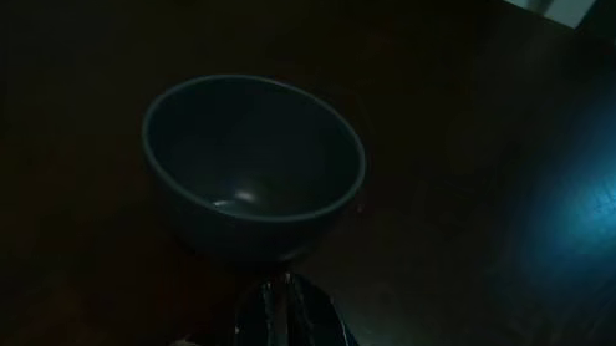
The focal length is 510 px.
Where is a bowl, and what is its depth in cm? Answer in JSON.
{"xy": [255, 164], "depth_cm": 29.2}
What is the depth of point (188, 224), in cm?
22.9
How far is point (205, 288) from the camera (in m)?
0.261
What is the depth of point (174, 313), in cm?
24.8
